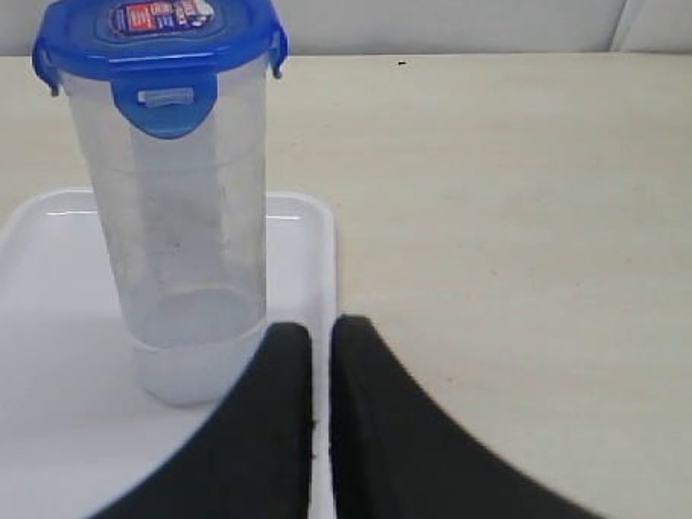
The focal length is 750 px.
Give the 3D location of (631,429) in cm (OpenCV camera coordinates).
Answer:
(12.9, 7.6, 36.1)

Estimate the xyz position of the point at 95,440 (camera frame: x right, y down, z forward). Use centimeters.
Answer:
(-11.2, 8.1, 33.7)

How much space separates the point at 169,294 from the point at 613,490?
0.665ft

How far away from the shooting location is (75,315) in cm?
39.9

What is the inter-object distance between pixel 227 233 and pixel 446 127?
33.8cm

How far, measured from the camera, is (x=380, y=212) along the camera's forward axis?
490 millimetres

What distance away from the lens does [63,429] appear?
0.341 metres

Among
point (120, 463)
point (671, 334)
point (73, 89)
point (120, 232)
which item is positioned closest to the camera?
point (73, 89)

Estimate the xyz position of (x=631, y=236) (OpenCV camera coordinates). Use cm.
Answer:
(17.6, -1.5, 48.1)

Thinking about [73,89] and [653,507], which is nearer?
[73,89]

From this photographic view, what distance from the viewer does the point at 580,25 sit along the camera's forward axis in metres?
0.694

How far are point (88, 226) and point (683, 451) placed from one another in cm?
34.5

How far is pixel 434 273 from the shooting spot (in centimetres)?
44.3

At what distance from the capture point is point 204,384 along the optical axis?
34.6 centimetres

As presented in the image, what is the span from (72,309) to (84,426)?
8.2 cm

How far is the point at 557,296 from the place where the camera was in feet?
1.416

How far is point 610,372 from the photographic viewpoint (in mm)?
388

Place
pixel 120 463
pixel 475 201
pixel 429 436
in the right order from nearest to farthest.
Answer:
pixel 429 436
pixel 120 463
pixel 475 201

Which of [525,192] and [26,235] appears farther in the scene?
[525,192]

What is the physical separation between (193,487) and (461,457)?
0.026 metres

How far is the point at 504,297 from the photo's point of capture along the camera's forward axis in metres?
0.428

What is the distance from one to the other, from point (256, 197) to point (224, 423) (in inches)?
8.39

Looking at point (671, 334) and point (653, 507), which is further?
point (671, 334)
